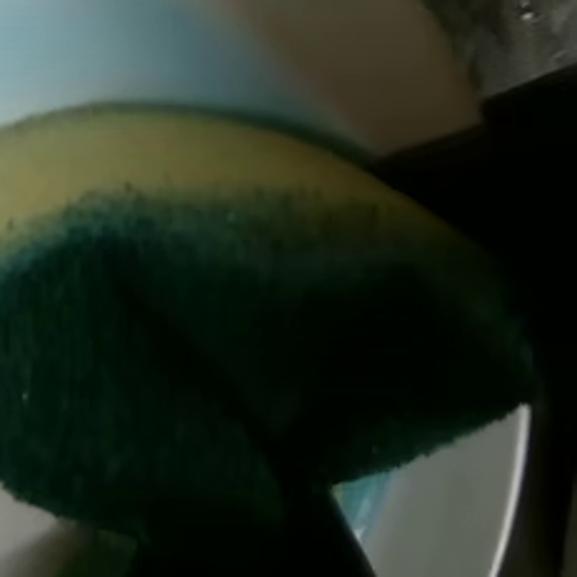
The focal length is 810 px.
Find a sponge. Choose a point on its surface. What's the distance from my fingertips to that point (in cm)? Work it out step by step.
Where the fingertips would meet: pixel (245, 509), depth ≈ 9.5 cm
Sponge: pixel (211, 330), depth ≈ 7.6 cm
Forward = object depth - fingertip depth = 7.6 - 9.5 = -1.9 cm
Right of the fingertips ≈ -0.3 cm
Down from the fingertips ≈ -2.4 cm
Distance = √(forward² + right² + down²) = √((-1.9)² + (-0.3)² + (-2.4)²) = 3.1 cm
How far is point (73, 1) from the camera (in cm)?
8.0
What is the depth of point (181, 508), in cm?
7.5
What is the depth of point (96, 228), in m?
0.073
